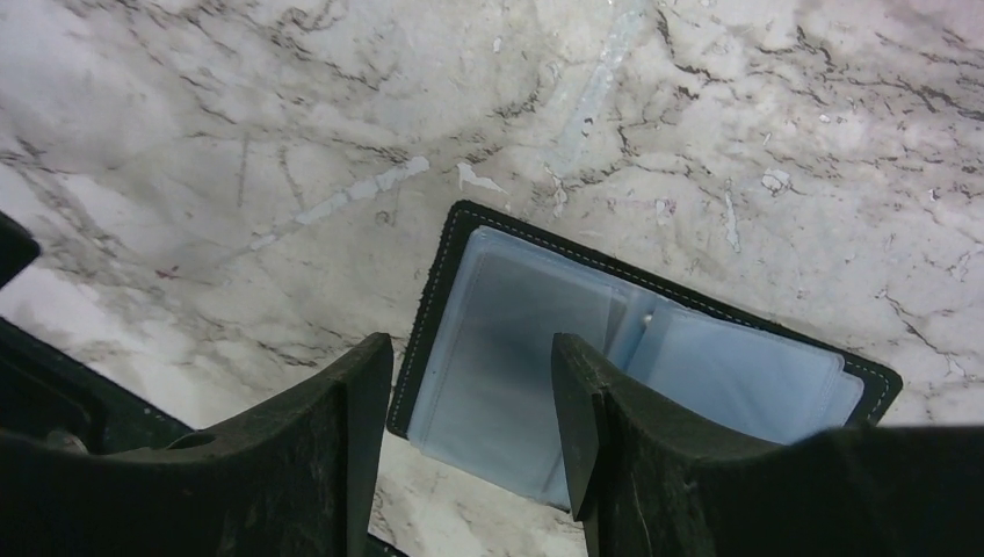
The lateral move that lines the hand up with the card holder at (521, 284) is 1.6 cm to the right.
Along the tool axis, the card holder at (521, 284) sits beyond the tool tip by 3.1 cm.
